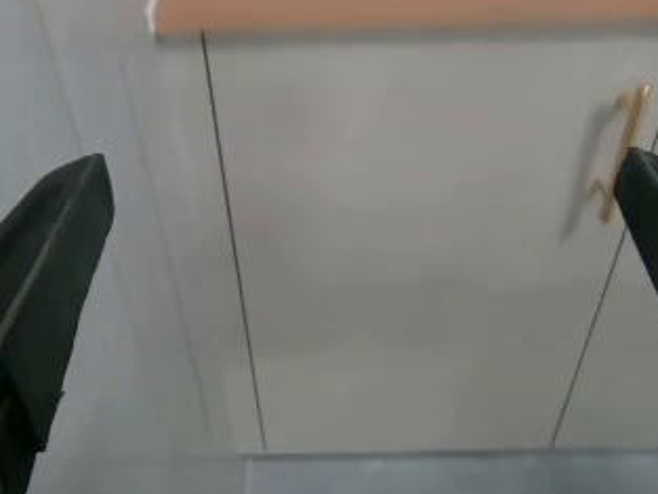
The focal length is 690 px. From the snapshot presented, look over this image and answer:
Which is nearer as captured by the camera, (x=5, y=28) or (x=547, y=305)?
(x=5, y=28)

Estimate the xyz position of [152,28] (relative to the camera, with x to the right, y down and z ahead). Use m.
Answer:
(-0.132, -0.163, 0.493)

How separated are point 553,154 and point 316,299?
0.294 m

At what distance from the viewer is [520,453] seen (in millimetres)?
1068

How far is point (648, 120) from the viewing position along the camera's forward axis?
0.594 m

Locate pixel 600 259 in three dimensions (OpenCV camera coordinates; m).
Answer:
(0.287, 0.012, 0.727)

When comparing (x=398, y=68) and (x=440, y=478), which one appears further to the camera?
(x=440, y=478)

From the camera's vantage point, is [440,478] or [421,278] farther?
[440,478]

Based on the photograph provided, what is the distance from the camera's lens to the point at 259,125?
0.594 meters

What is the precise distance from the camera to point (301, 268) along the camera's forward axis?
723 millimetres

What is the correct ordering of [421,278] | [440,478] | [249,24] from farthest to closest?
[440,478]
[421,278]
[249,24]

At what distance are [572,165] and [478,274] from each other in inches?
6.34

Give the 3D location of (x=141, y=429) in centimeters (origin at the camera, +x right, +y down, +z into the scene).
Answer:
(-12.9, 12.5, 47.2)

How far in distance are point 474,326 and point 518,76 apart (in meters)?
0.329

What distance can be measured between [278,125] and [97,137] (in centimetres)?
25.4

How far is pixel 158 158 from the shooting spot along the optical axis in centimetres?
51.6

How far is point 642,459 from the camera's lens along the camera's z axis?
1061mm

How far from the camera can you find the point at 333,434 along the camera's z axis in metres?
0.949

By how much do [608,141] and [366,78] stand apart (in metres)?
0.235

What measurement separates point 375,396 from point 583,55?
1.664 feet

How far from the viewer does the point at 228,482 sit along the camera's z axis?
0.874 m

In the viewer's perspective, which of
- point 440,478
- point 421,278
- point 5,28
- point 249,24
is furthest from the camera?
point 440,478

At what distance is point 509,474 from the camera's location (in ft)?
3.433
